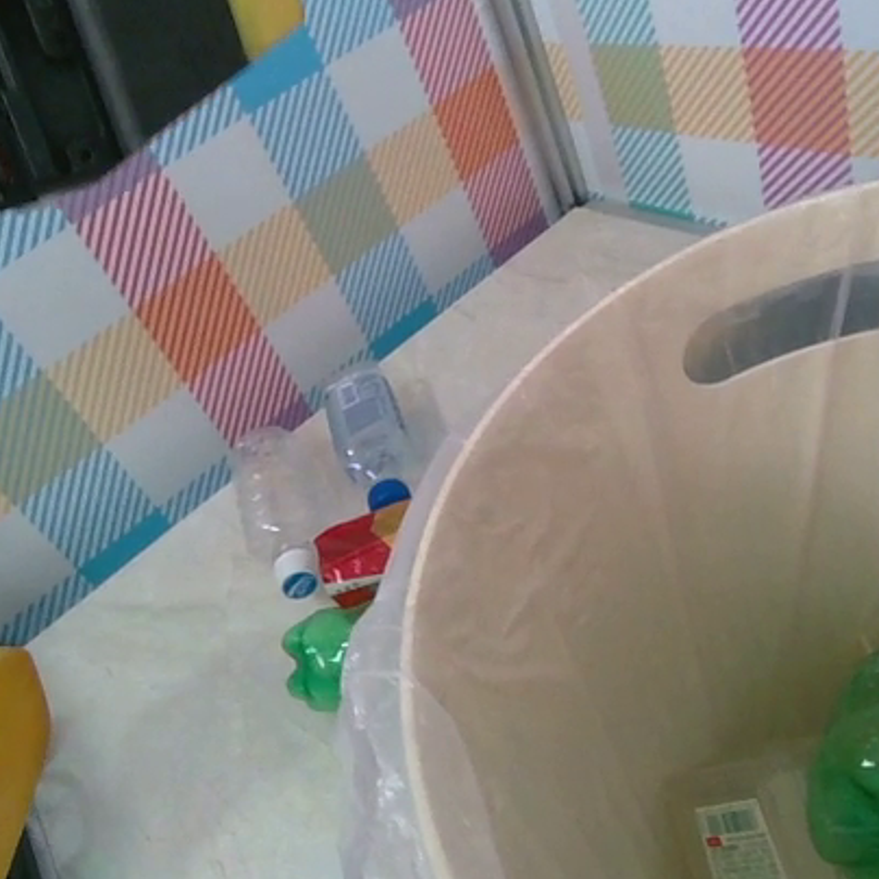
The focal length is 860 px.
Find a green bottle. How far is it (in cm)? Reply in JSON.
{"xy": [316, 642], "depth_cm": 52.5}
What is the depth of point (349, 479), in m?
0.71
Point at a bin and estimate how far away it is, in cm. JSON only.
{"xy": [843, 431], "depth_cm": 30.5}
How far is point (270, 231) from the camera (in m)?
0.79
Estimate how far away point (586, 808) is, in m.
0.27
